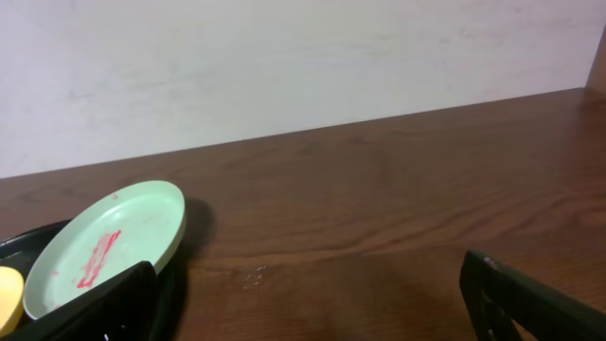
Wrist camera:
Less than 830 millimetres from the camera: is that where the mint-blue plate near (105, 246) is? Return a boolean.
true
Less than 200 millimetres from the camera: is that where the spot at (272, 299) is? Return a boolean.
false
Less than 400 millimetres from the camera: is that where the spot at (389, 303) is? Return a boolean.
true
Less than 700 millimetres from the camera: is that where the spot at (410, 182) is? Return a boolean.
true
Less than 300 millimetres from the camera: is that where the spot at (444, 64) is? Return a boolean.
false
